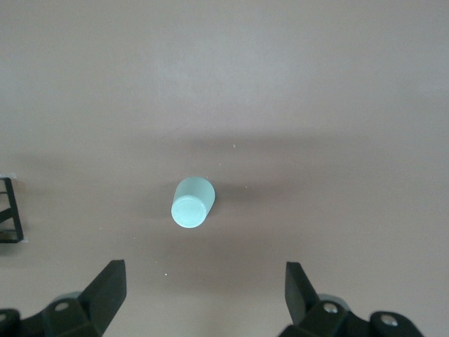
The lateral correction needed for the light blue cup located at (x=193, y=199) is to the left.
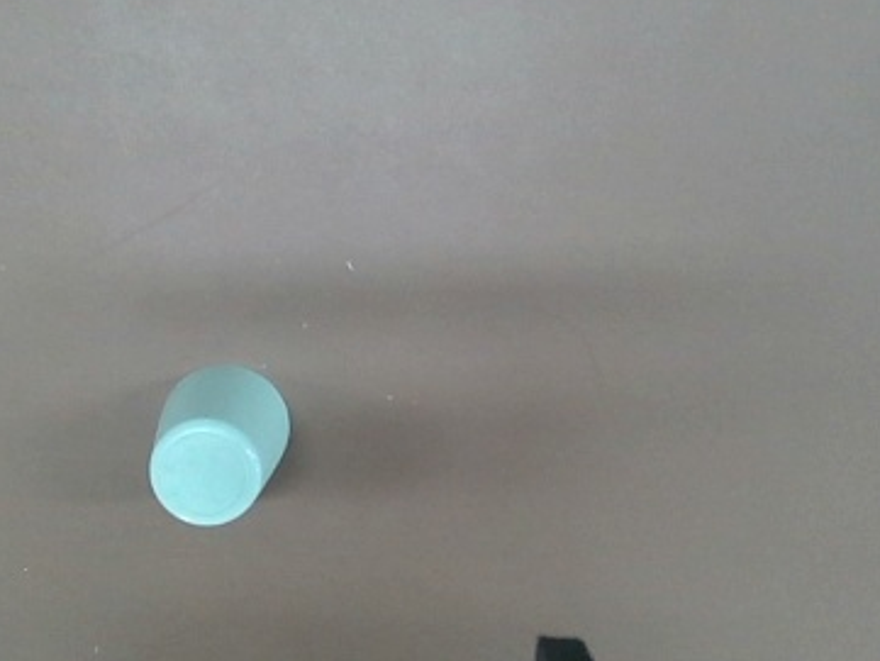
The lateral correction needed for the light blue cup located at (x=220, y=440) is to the left.
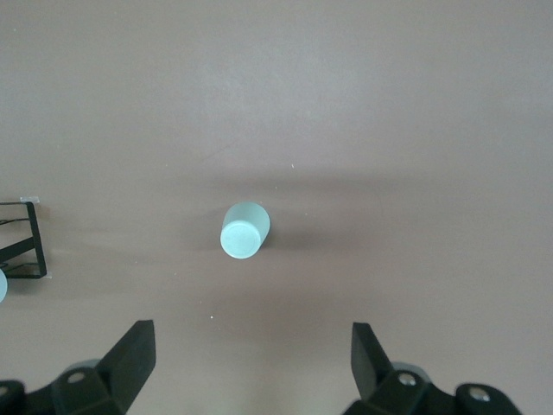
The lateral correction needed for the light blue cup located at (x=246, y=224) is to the left.
